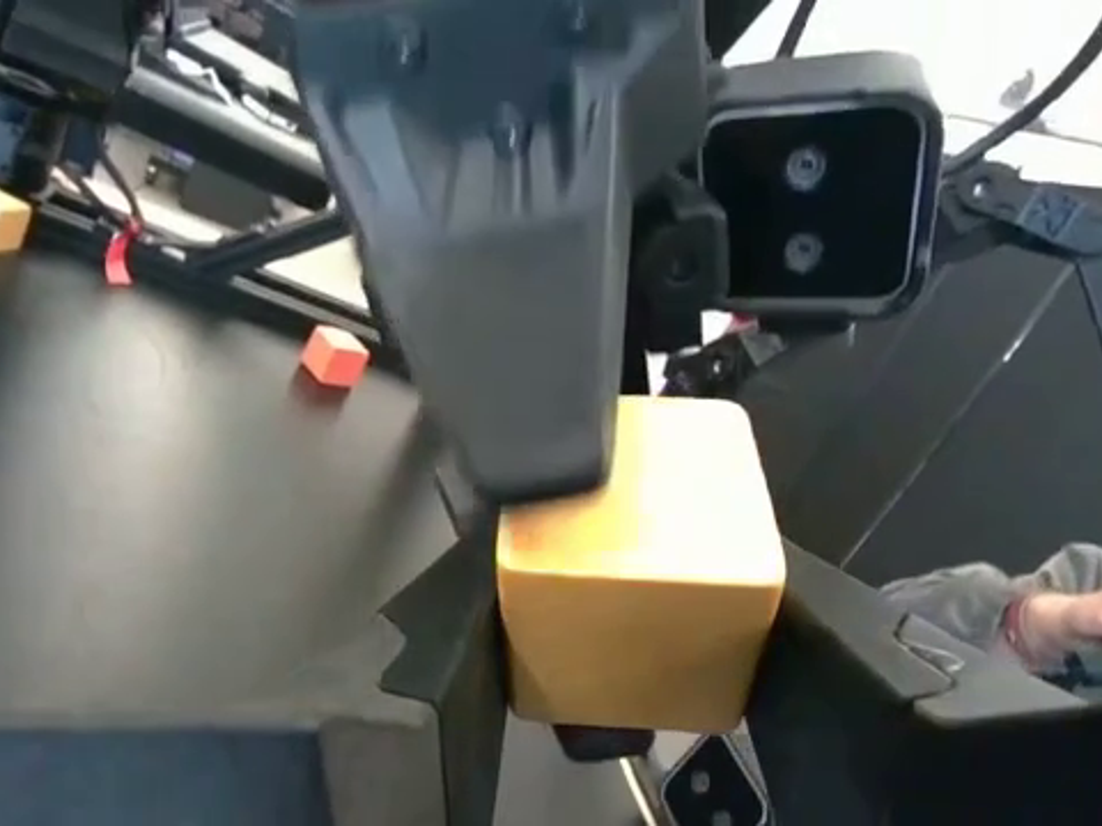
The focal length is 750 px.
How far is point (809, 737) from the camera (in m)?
0.08
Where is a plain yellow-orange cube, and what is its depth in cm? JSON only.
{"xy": [639, 563], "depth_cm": 6.9}
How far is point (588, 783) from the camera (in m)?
0.32
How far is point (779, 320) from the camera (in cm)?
16.3
